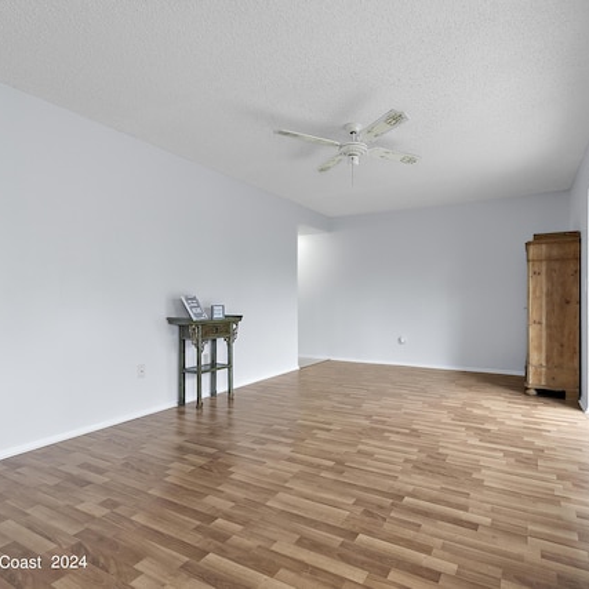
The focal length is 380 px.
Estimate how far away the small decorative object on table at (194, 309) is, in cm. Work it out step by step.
Endpoints: (187, 295), (200, 320)
Real size ≈ 30.2 cm
Apparent size = sqrt((200 - 187)^2 + (320 - 295)^2) = 28 px
Distance = focal length * real size / apparent size = 380 * 30.2 / 28 = 409.9 cm
